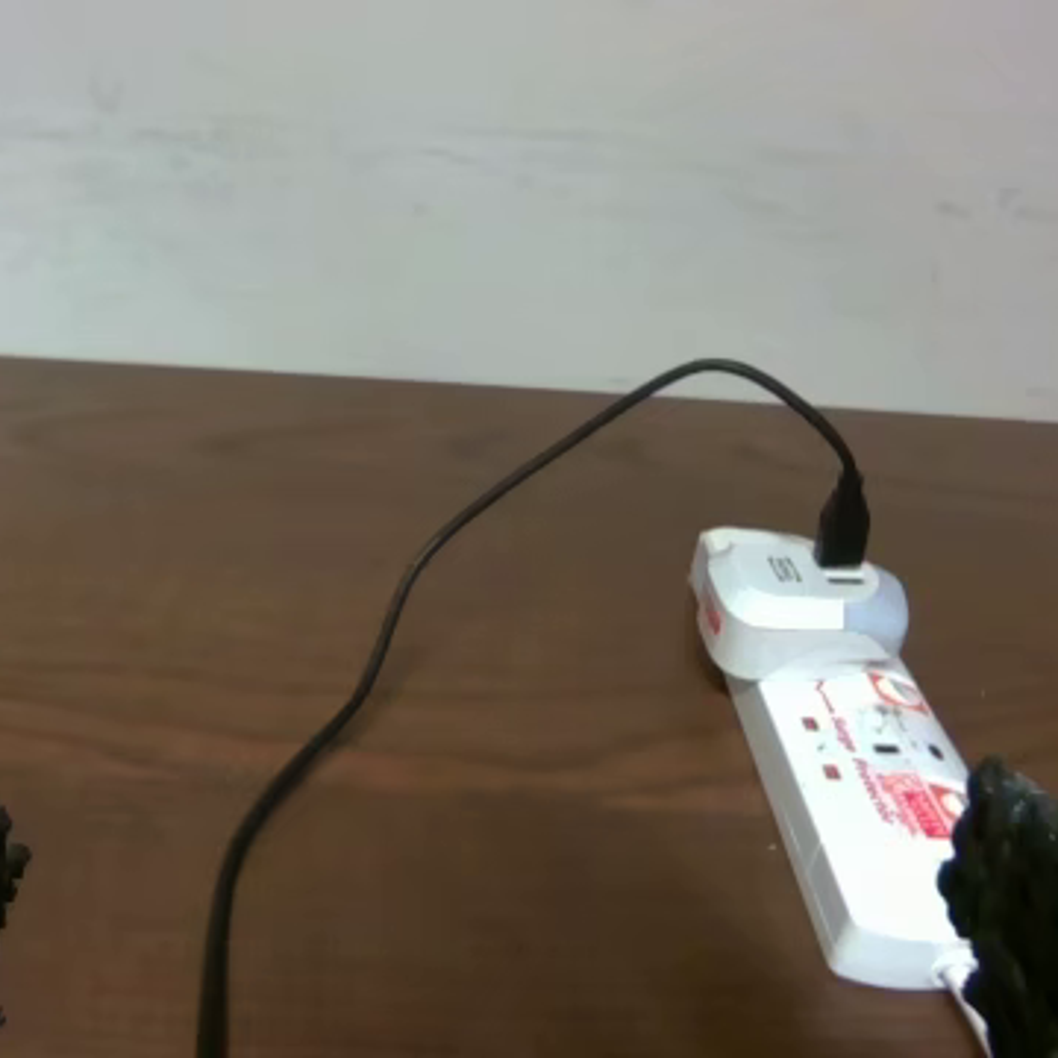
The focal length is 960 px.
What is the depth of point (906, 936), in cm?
25.4
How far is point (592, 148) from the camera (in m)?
0.55
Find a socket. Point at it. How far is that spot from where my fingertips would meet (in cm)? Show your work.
Where the fingertips would meet: at (450, 875), depth: about 9.5 cm
Socket: at (859, 783), depth: about 29.4 cm
Ahead = object depth - fingertip depth = 29.4 - 9.5 = 19.9 cm
Right of the fingertips: about 12.6 cm
Down from the fingertips: about 4.5 cm
Distance = sqrt(ahead^2 + right^2 + down^2) = sqrt(19.9^2 + 12.6^2 + 4.5^2) = 24.0 cm
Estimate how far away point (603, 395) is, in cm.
60.8
